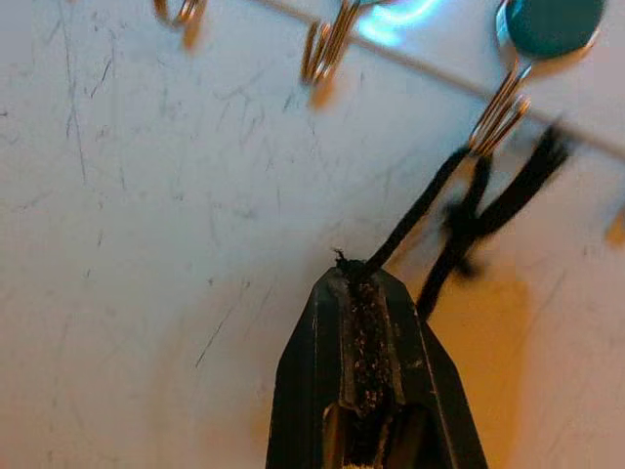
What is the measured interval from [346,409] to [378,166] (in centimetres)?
6.2

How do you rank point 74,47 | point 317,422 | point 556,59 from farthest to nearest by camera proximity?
point 74,47 → point 556,59 → point 317,422

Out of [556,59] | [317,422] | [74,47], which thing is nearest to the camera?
[317,422]

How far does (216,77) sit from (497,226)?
0.085m

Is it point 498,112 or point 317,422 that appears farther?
point 498,112

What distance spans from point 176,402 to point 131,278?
43mm

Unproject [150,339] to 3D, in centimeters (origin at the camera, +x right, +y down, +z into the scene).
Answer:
(-5.2, 3.5, 12.7)

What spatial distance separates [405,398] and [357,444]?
0.014 metres

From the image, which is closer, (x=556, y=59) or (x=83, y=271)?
(x=556, y=59)

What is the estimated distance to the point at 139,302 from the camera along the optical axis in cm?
12.5

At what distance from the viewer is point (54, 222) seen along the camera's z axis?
4.93 inches

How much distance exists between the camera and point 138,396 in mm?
131

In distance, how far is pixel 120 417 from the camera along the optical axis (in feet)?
0.438

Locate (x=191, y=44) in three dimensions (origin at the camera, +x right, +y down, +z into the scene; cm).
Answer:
(-3.4, -5.1, 11.0)

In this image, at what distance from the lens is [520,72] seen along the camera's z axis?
0.090m

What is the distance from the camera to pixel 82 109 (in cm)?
11.8

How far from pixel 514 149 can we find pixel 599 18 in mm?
30

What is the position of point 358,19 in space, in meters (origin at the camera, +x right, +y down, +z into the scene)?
(0.011, -0.052, 0.097)

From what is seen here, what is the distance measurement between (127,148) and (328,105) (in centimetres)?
6.1

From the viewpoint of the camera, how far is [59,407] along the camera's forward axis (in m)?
0.137

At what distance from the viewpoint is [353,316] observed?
81 millimetres

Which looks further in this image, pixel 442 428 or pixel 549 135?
pixel 549 135

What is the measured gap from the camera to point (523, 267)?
0.101 m
